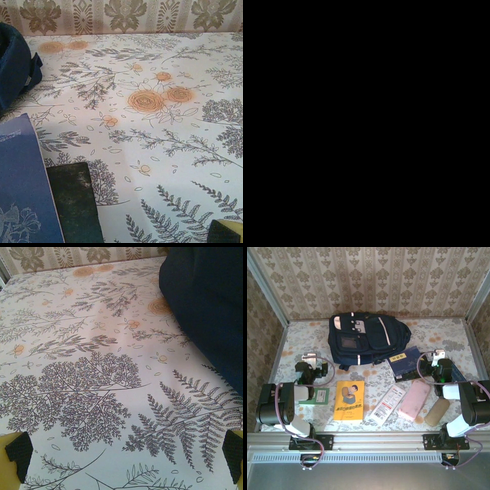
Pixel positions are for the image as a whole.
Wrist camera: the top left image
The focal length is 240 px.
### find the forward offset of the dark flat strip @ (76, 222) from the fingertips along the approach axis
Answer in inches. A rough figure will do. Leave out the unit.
2

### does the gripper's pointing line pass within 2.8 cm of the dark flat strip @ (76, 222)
Nope.

